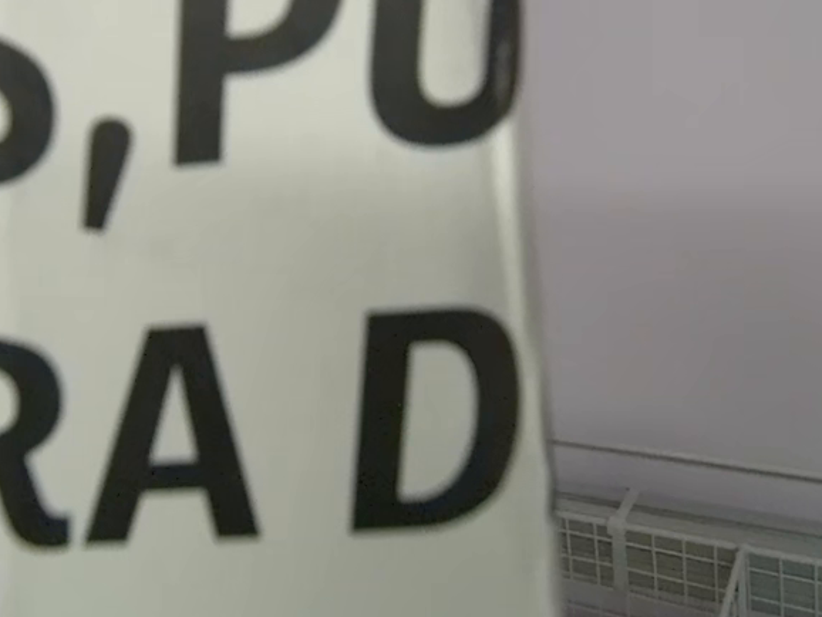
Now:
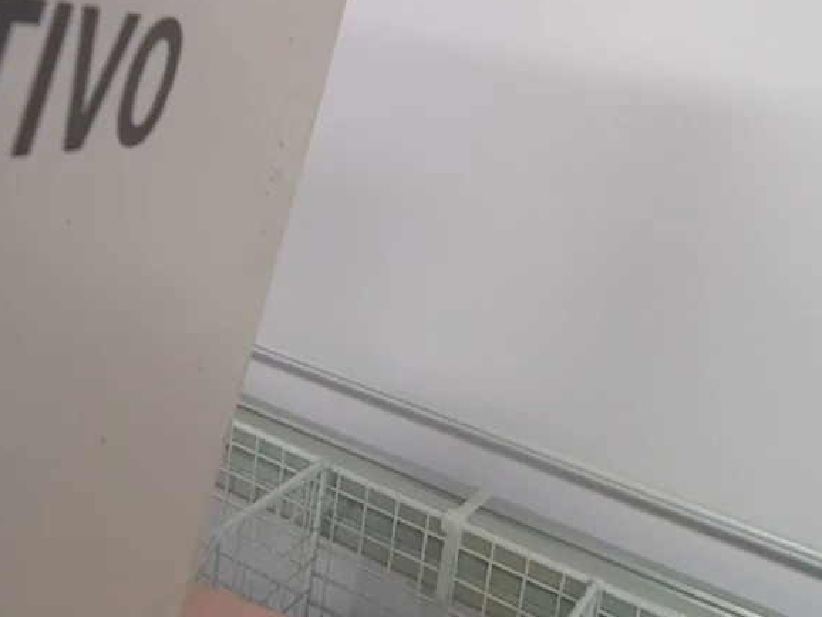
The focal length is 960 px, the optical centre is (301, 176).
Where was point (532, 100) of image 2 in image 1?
[598, 173]
